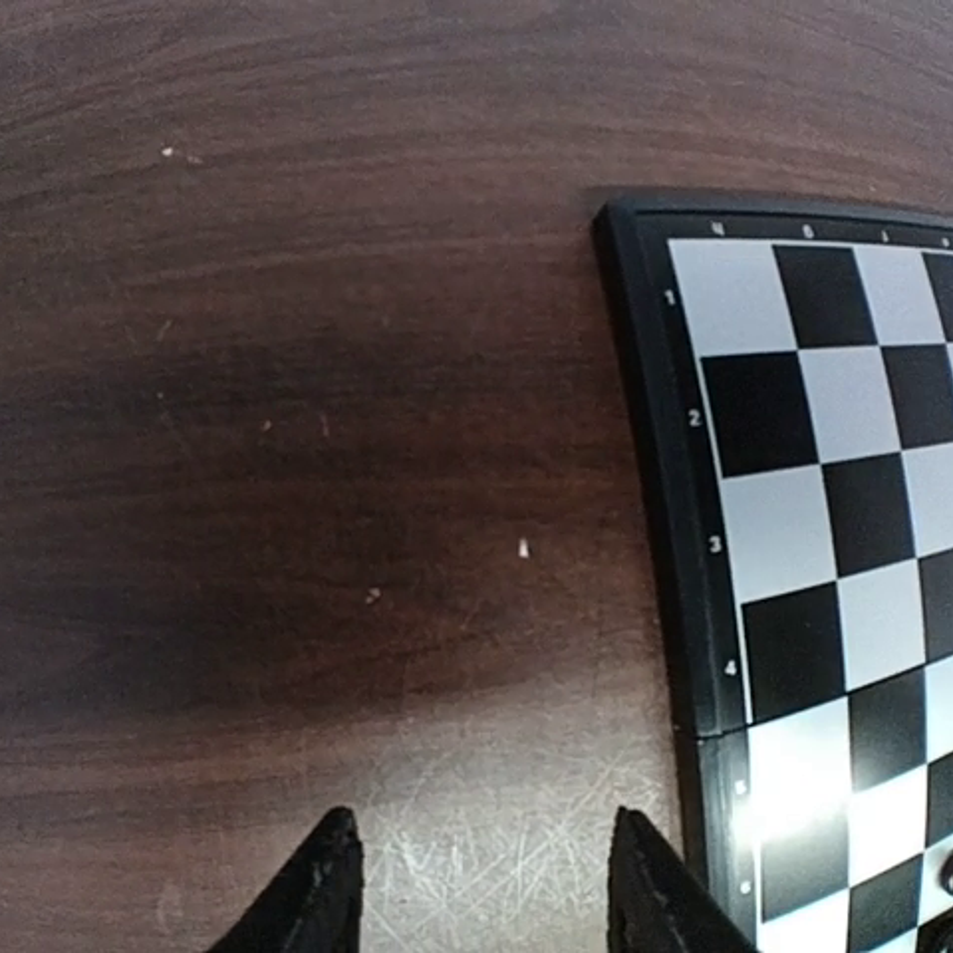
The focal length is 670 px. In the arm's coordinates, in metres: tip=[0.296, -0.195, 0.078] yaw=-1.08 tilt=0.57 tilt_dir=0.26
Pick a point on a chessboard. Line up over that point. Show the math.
Chessboard: at (840, 368)
Going straight down, the gripper lands at: (446, 739)
Offset right in the image ≈ 0.108 m
Offset up in the image ≈ 0.098 m
Image right, in the arm's axes = (cos(yaw), sin(yaw)) = (cos(-1.08), sin(-1.08)) = (0.471, -0.882)
Image up, in the arm's axes = (-sin(yaw), cos(yaw)) = (0.882, 0.471)
Move = offset right · image right + offset up · image up = 0.108 · (0.471, -0.882) + 0.098 · (0.882, 0.471) = (0.137, -0.049) m
Target = tip + move = (0.296, -0.195) + (0.137, -0.049) = (0.433, -0.244) m
Distance to move = √(0.137² + (-0.049)²) = 0.145 m
Lined up already (within 0.02 m)? 0.145 ≥ 0.02, so no
